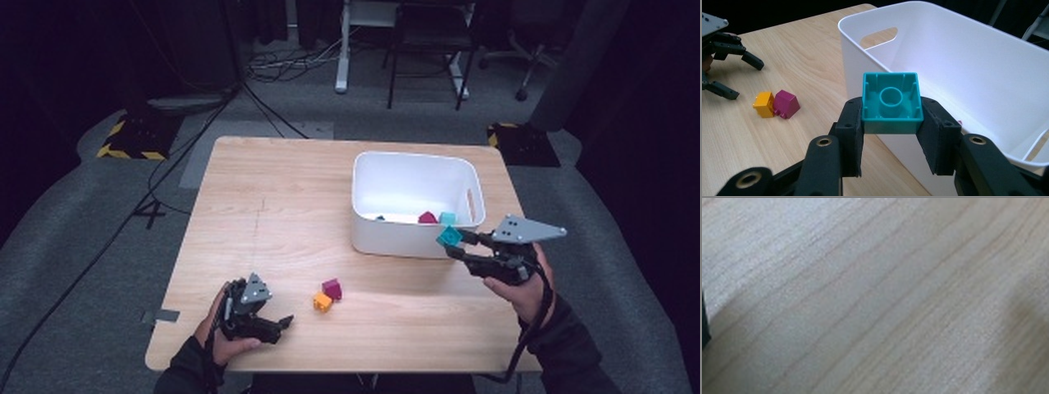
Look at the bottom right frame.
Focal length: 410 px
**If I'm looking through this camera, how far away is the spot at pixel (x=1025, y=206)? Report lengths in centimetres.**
11.5 cm

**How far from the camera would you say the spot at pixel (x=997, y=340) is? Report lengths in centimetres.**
10.0 cm

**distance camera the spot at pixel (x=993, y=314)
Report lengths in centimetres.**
10.3 cm

